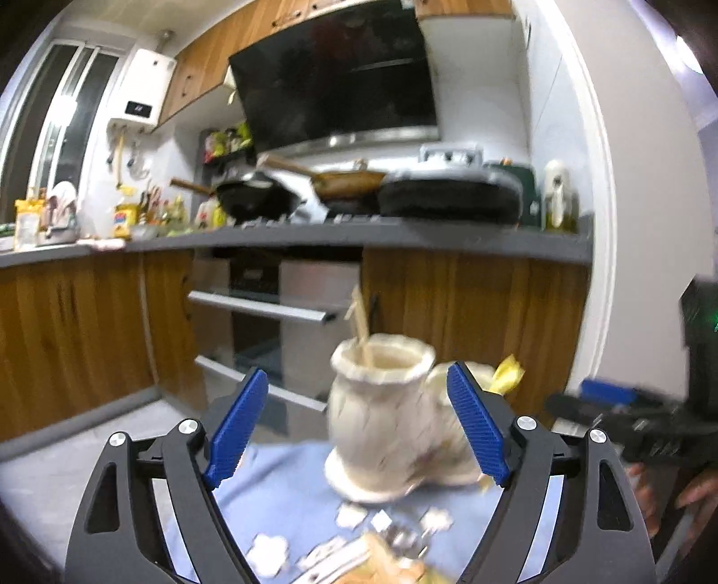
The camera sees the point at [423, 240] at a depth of 452 millimetres.
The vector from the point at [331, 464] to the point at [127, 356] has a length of 1201 millimetres.
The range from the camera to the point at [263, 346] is 669 millimetres.
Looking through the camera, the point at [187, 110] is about 1024 millimetres away.
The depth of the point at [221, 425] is 76 millimetres.
